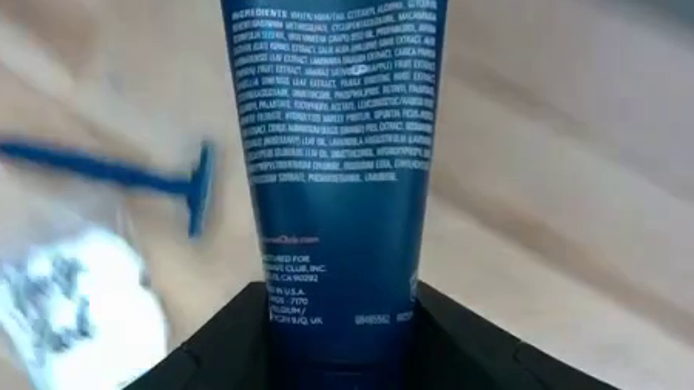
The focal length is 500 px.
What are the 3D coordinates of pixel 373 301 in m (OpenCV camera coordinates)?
(0.004, 0.018, 0.085)

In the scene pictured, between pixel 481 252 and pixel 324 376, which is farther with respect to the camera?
pixel 481 252

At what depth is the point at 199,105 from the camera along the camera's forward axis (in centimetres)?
20.9

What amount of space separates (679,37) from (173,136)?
18.9 cm

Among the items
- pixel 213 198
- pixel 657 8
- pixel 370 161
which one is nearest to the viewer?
pixel 370 161

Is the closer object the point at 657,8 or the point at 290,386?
the point at 290,386

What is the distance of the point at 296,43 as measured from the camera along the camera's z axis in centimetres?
8.0

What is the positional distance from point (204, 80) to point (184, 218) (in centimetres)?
5.9

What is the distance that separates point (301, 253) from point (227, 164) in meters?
0.134

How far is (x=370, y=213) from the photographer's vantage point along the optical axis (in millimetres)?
83

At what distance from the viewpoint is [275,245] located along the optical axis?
3.35 inches

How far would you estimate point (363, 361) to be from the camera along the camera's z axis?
84 millimetres

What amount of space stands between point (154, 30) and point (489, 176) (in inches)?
5.90

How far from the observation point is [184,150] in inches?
8.32

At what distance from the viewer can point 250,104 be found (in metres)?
0.083

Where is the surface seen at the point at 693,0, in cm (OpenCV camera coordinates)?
(11.1, -6.3, 17.8)

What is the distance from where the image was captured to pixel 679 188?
18.2cm

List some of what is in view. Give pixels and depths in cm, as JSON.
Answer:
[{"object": "dark tube", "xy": [336, 119], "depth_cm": 8.2}, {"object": "blue razor", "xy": [114, 173], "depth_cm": 20.4}]
